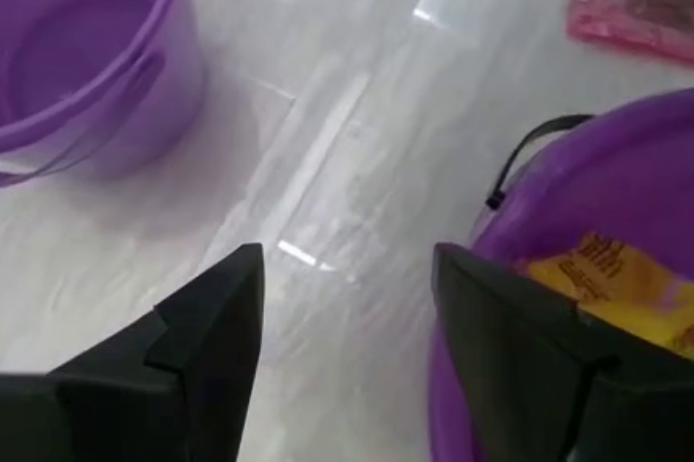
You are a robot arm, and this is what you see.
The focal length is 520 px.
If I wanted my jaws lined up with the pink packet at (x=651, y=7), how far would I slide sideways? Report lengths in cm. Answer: 17.8 cm to the right
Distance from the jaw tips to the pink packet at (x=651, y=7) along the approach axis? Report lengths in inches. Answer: 7.8 in
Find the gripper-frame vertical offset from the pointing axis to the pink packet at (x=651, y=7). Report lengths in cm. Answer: 5.2 cm up
